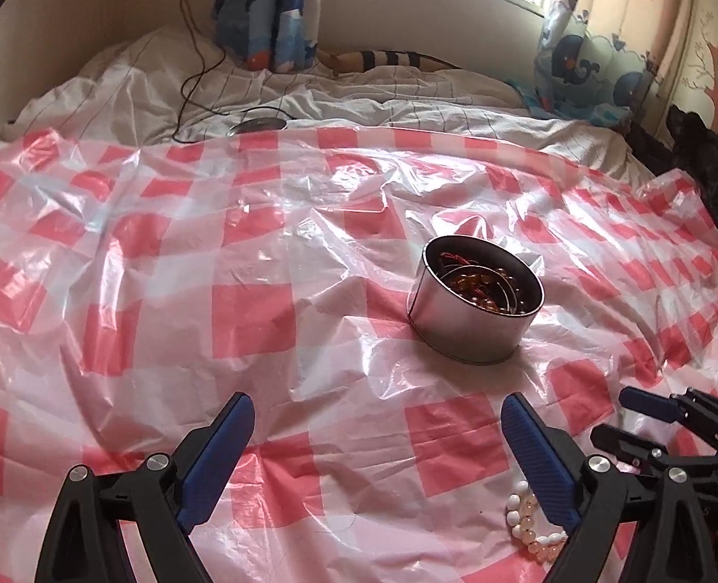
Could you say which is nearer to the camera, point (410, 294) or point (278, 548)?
point (278, 548)

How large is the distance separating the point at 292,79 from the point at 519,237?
602 mm

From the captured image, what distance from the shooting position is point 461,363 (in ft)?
0.687

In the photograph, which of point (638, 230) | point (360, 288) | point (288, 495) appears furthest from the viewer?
point (638, 230)

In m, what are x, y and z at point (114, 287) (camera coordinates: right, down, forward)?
(-0.191, -0.006, 0.198)

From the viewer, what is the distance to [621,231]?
1.284 feet

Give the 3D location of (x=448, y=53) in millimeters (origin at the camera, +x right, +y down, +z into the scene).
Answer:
(271, -770, 795)

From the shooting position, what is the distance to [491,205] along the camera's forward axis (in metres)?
0.375

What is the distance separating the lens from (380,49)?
0.767 m

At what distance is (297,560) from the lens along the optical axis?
11.3 centimetres

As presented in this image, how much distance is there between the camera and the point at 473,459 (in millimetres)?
160

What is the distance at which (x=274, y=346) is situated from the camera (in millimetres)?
191

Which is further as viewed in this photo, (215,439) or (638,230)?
(638,230)

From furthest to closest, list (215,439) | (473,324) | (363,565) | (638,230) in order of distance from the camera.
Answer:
(638,230)
(473,324)
(363,565)
(215,439)

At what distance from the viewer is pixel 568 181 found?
491mm

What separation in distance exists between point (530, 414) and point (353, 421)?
103 millimetres

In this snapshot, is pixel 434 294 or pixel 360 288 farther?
pixel 360 288

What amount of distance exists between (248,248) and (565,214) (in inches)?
17.52

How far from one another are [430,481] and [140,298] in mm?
226

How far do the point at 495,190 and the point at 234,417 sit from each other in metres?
0.420

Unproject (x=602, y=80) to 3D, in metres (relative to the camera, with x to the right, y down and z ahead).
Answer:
(0.927, -0.850, 0.770)

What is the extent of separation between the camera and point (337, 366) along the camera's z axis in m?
0.189

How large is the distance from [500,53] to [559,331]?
3.429 ft
